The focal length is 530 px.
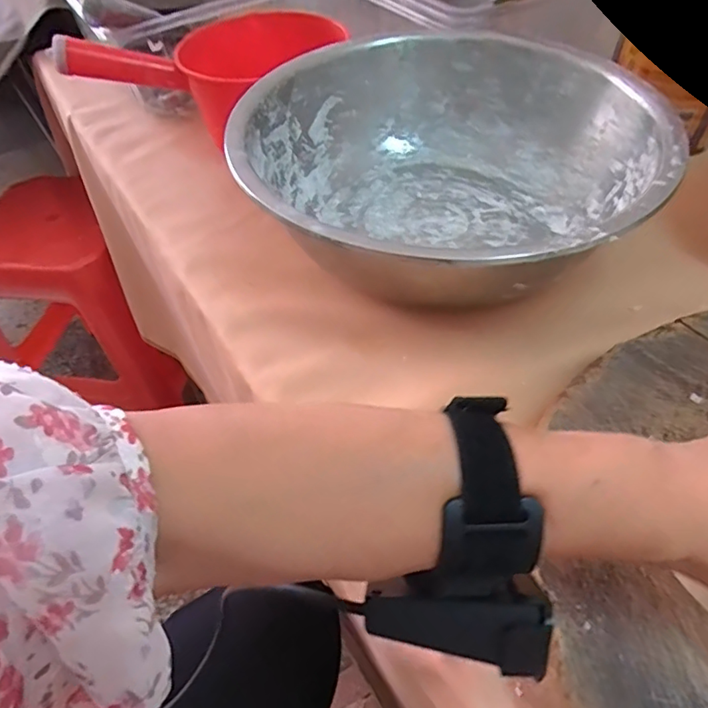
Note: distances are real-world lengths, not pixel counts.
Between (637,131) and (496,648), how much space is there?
0.409 metres

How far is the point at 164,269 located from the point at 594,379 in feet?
1.253

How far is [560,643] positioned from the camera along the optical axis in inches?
9.40

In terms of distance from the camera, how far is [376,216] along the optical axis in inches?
19.91

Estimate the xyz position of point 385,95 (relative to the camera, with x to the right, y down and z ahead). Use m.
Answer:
(0.033, -0.268, 0.548)

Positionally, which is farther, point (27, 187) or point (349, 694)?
point (27, 187)

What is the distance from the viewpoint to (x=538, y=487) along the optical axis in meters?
0.185

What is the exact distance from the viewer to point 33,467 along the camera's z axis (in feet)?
0.453

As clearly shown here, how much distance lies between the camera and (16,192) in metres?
0.993

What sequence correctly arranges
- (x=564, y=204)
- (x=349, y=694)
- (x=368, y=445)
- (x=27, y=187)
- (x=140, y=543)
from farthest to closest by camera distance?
(x=27, y=187)
(x=349, y=694)
(x=564, y=204)
(x=368, y=445)
(x=140, y=543)

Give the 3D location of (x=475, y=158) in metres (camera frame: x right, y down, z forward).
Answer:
(0.129, -0.208, 0.562)

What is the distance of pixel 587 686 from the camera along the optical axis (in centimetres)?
22.7

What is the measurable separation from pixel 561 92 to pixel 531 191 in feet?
0.304

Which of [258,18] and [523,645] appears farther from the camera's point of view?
[258,18]

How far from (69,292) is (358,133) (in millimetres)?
608

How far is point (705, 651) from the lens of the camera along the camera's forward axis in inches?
9.16

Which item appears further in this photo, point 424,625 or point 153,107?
point 153,107

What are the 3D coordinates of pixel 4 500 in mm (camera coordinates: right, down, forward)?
(-85, 36, 129)

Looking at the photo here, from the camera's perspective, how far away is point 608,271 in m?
0.424

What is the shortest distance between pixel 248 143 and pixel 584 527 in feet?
1.213

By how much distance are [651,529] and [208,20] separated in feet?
2.086

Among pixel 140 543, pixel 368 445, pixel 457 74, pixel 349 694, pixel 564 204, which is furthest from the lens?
pixel 349 694

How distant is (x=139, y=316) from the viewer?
898mm
